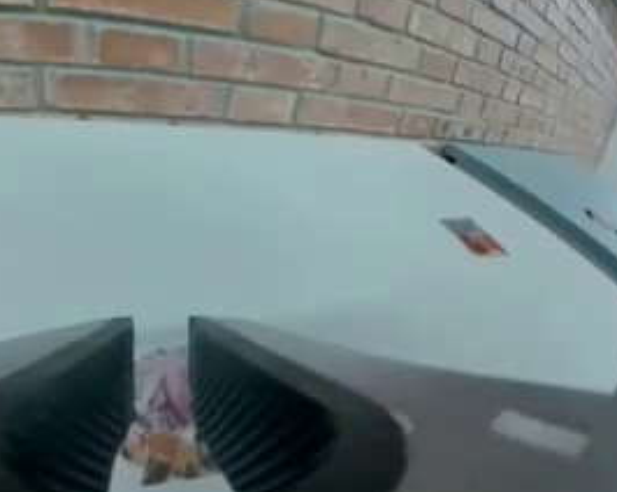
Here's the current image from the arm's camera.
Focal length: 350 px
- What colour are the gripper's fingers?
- The gripper's fingers are black.
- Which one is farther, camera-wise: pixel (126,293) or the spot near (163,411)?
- Pixel (126,293)
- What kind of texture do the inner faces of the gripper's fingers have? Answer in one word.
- Ridged
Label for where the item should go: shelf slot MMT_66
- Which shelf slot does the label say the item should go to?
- The label says it should go to shelf slot MMT_66.
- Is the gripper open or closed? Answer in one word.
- Open
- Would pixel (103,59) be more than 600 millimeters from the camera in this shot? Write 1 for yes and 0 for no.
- 0
